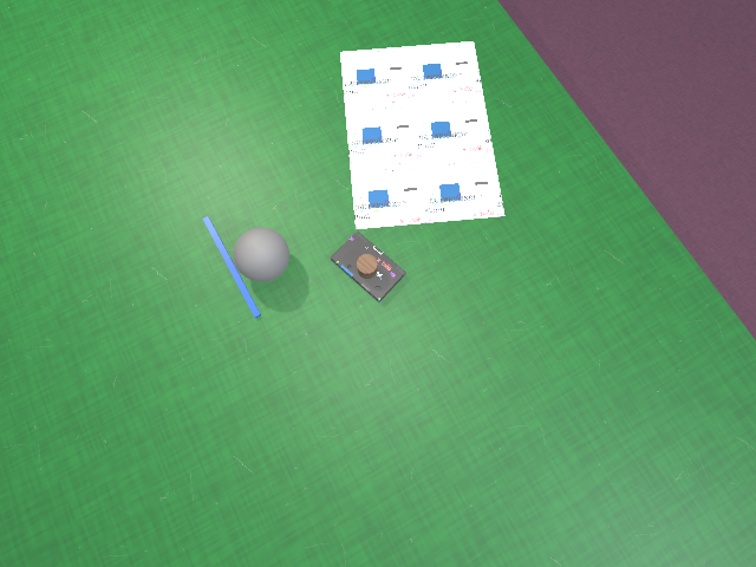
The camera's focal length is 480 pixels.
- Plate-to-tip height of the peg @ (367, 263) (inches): 1.0
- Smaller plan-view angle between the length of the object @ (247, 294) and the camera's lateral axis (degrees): 60
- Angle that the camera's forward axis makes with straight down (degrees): 15
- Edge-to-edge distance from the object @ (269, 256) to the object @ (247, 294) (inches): 0.6
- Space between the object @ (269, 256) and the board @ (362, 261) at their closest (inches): 2.1
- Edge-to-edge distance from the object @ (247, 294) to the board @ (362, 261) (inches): 4.6
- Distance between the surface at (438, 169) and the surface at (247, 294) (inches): 12.7
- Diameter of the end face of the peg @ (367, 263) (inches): 1.1
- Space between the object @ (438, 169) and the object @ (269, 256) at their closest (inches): 3.9
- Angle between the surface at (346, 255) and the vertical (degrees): 90
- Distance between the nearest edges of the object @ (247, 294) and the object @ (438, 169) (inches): 6.6
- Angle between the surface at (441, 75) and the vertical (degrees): 90
